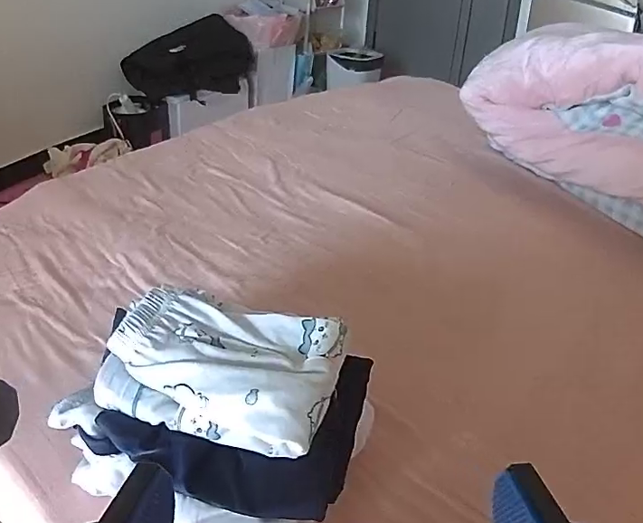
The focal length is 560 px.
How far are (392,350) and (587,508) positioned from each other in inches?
10.26

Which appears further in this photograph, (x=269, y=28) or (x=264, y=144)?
(x=269, y=28)

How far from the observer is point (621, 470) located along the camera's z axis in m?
0.45

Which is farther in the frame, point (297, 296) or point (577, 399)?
point (297, 296)

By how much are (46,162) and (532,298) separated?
1.90m

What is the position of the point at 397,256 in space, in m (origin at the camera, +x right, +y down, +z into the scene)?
(0.101, -0.007, 0.736)

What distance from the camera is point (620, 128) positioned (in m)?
0.79

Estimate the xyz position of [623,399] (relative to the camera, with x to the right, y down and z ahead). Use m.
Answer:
(0.332, 0.145, 0.530)

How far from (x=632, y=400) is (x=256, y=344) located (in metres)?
0.42

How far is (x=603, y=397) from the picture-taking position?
1.743 feet

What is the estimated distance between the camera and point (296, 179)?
0.92m

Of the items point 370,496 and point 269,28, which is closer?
point 370,496

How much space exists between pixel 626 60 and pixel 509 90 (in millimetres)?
209

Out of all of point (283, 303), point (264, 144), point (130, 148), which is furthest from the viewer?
point (130, 148)

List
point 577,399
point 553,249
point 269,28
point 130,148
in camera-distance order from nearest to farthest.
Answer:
point 577,399, point 553,249, point 130,148, point 269,28

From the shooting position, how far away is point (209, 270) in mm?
683

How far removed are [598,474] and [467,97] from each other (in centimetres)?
66.6

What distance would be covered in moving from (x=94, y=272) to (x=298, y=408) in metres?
0.42

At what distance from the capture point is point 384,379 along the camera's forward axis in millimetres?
543

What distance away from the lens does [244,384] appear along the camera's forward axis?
0.36 metres

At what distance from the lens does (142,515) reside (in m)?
0.10

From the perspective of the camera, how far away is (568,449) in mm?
472

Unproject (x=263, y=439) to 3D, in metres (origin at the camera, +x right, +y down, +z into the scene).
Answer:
(-0.038, 0.115, 0.347)
